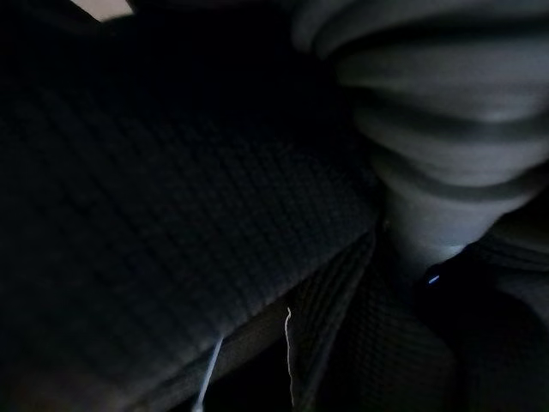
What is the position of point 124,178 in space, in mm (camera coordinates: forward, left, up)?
(49, 28, 8)

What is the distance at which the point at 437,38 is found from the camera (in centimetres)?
4.6

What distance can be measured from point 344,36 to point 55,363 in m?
0.077

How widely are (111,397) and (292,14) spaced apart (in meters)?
0.081

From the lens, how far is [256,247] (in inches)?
2.38

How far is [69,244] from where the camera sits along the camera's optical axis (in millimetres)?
43

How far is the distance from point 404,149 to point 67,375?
3.04 inches

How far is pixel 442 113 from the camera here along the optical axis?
0.054 metres

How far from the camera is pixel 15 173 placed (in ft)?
0.138

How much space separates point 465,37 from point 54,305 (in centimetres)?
7.8

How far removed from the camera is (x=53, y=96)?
1.87 inches

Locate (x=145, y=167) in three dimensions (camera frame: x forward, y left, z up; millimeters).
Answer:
(51, 25, 10)

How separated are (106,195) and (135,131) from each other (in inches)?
0.54

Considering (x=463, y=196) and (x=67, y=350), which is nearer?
(x=67, y=350)

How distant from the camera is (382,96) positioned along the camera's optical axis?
61 millimetres

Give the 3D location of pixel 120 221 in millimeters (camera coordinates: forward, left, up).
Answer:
(47, 28, 0)

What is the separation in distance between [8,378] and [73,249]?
2.2 cm

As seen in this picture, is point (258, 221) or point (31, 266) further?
point (258, 221)

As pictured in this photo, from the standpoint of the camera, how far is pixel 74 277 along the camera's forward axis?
0.043 m

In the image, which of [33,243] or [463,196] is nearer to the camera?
[33,243]

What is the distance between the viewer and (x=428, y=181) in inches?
2.52
